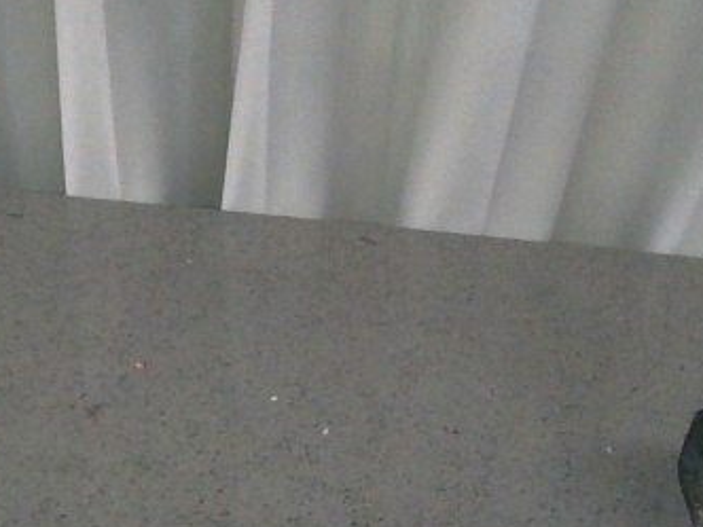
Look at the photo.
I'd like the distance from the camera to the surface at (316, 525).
About 42.0 centimetres.
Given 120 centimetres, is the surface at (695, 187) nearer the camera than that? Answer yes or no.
Yes.
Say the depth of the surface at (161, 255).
About 62.3 centimetres.
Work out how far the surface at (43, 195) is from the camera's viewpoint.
About 68.8 centimetres.
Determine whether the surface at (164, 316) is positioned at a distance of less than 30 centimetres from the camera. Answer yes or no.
No.
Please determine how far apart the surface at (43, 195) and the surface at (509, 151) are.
About 37.8 centimetres.
